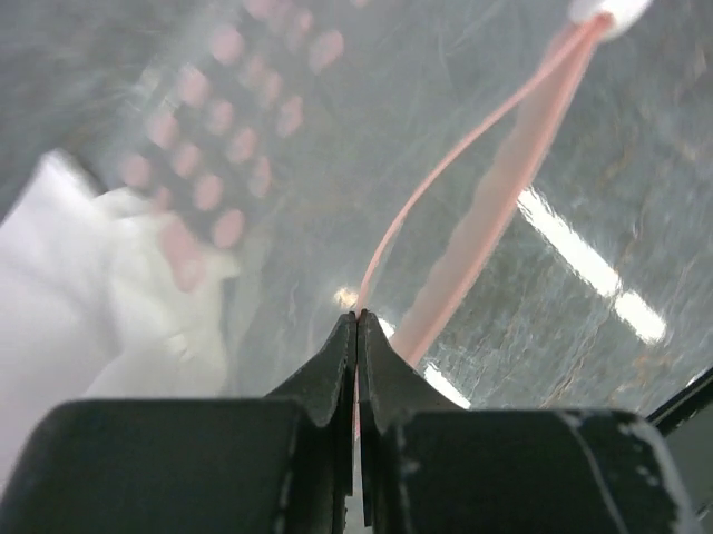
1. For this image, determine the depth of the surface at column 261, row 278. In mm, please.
364 mm
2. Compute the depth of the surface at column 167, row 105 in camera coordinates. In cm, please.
35.4 cm
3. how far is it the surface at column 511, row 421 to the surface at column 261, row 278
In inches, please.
13.5 in
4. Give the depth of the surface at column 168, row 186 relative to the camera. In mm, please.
362 mm
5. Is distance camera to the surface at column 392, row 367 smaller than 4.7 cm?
no
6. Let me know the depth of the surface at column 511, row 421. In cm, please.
3.3 cm
